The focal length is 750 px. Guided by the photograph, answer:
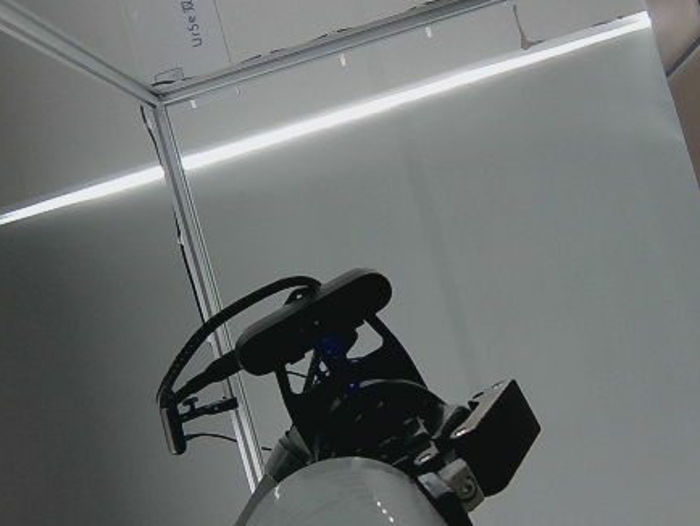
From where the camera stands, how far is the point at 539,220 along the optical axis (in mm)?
2324

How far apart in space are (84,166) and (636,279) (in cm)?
183.0

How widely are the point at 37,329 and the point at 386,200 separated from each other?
1.25 metres

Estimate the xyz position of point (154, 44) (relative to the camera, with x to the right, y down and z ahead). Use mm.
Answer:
(-659, -739, 2599)

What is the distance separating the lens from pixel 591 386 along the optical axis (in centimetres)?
228.4

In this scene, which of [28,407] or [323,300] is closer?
[323,300]

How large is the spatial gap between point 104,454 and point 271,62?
1647mm

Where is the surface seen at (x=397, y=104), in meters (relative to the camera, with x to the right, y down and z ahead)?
(0.154, -0.513, 2.411)

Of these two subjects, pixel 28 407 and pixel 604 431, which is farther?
pixel 28 407

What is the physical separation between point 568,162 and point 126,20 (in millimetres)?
1559

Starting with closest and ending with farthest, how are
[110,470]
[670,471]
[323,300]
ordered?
[323,300] < [670,471] < [110,470]

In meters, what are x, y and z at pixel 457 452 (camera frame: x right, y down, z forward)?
(0.044, 0.079, 0.305)

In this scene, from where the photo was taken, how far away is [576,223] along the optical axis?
2.30 meters

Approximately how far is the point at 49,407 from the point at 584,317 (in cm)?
178.8

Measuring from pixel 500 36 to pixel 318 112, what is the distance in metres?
0.63

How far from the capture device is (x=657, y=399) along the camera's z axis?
2249mm

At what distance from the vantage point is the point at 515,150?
2.34 m

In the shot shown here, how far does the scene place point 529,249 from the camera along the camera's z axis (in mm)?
2328

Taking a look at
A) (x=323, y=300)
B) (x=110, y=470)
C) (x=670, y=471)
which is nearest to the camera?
(x=323, y=300)

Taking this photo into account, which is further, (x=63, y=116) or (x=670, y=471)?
(x=63, y=116)

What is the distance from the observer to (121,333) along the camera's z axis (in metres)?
2.53

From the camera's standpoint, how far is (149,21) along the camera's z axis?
8.537 feet

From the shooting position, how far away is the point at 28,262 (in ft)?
8.51
